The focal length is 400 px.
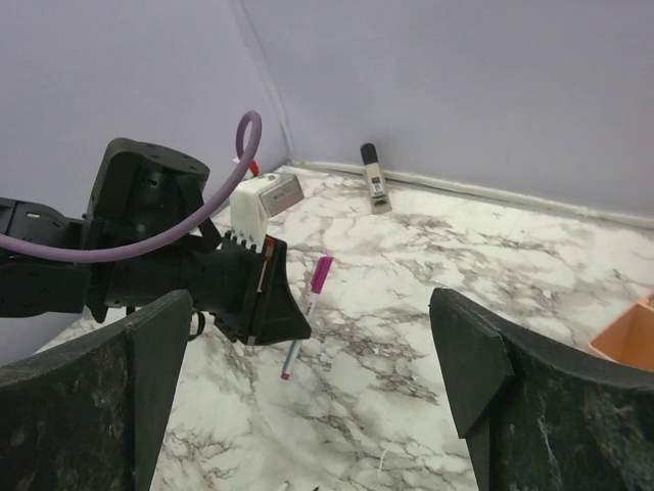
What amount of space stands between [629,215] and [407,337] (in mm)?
342

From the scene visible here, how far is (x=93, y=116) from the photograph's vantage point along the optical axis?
0.61 m

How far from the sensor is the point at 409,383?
414 mm

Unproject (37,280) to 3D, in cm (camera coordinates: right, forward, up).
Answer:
(-18.3, 25.0, -2.1)

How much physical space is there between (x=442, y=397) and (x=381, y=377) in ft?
0.22

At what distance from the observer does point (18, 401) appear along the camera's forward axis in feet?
0.21

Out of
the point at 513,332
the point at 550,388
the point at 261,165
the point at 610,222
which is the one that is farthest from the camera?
the point at 261,165

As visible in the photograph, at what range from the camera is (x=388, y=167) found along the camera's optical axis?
29.65 inches

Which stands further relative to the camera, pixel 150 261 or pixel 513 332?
pixel 150 261

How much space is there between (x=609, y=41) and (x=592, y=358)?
1.608 ft

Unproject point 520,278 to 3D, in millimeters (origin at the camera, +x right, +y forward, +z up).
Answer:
(230, 481, -38)

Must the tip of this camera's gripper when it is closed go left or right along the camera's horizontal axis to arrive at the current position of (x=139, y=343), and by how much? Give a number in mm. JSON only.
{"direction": "left", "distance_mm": 44}

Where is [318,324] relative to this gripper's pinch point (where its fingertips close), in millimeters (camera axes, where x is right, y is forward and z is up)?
(-6, 358, -79)

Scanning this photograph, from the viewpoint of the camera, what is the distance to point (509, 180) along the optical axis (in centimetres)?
61.1

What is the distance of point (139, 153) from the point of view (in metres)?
0.27

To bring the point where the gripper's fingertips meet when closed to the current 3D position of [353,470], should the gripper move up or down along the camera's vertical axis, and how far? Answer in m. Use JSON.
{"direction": "down", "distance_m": 0.183}

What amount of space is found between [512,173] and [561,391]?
1.958ft

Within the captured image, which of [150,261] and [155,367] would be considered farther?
[150,261]

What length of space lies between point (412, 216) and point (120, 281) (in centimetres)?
45.0

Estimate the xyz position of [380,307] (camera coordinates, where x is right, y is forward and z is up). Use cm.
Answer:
(6.5, 50.3, -7.5)

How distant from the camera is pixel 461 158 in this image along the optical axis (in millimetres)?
641

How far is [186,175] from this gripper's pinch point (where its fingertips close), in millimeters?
177

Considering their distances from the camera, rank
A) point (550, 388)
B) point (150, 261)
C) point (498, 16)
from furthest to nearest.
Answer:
point (498, 16), point (150, 261), point (550, 388)

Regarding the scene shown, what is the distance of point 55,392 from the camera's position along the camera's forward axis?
0.242 ft

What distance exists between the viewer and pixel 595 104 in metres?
0.47

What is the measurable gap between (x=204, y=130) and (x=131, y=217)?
0.53m

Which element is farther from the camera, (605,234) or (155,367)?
(605,234)
